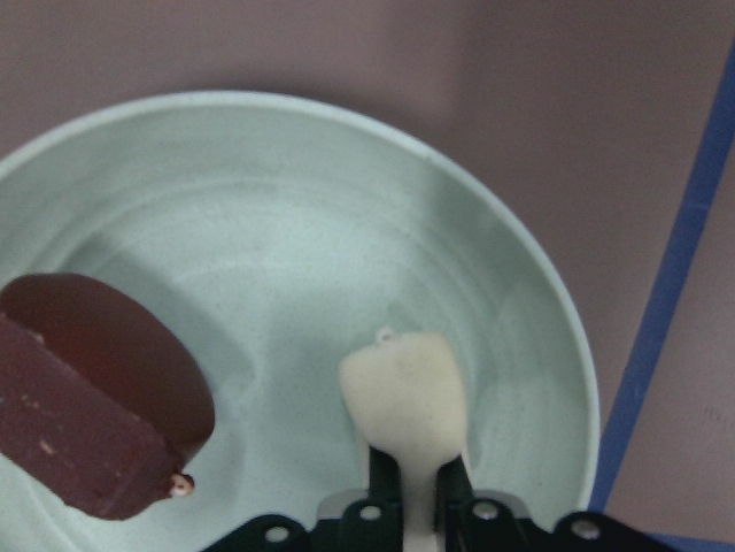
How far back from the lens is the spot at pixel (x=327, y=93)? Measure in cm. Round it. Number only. 15
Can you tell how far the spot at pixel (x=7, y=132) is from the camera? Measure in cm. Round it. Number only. 15
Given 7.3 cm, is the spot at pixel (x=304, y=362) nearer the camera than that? no
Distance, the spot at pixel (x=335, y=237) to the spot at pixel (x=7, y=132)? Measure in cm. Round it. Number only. 10
